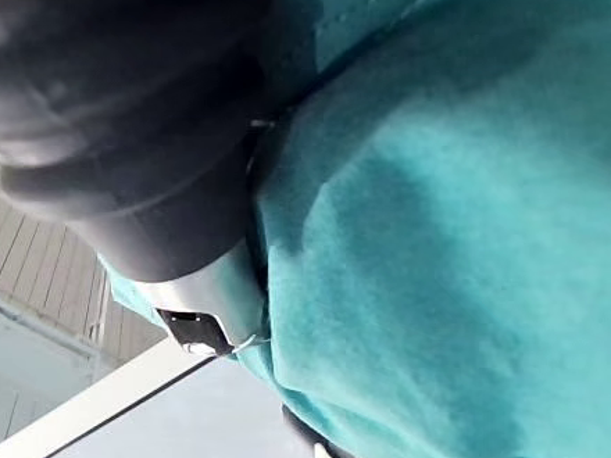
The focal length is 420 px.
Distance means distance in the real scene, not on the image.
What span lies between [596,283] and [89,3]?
0.079 meters

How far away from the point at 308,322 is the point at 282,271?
0.037 ft

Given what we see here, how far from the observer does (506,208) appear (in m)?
0.069

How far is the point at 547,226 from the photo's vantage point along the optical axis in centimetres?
6.9

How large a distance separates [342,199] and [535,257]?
0.100 feet

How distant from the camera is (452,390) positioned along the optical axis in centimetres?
8.4

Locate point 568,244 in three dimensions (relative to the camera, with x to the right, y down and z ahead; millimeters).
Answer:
(39, 2, 69)

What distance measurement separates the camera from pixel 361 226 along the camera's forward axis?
74mm

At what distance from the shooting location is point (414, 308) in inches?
3.08

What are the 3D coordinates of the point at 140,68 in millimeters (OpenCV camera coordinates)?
(-21, -20, 50)

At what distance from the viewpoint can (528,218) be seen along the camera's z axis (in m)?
0.069

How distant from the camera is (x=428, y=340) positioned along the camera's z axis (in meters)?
0.080

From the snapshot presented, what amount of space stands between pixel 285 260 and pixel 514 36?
1.89 inches

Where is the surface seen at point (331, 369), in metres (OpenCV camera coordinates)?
(0.005, 0.027, 0.084)

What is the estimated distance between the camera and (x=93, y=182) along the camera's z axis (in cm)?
5.6

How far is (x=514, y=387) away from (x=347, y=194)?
0.047 metres

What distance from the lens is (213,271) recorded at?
7.2cm
